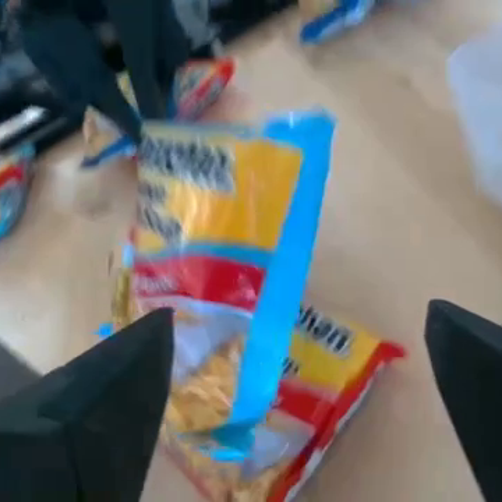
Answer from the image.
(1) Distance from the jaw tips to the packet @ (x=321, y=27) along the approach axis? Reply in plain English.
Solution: Looking down the gripper's axis, the fingertips are behind the packet @ (x=321, y=27) by 41.1 cm.
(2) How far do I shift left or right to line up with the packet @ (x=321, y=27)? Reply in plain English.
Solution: The arm's lateral step to align the jaws with the packet @ (x=321, y=27) is 5.7 cm right.
